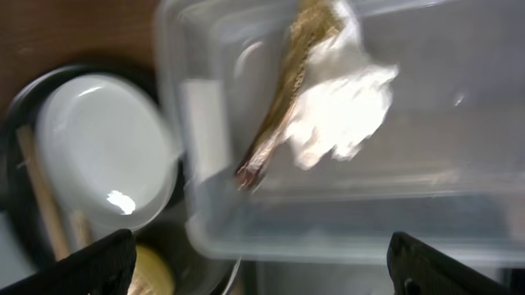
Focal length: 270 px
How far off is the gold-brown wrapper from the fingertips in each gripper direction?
4.2 cm right, 7.1 cm up, 15.1 cm forward

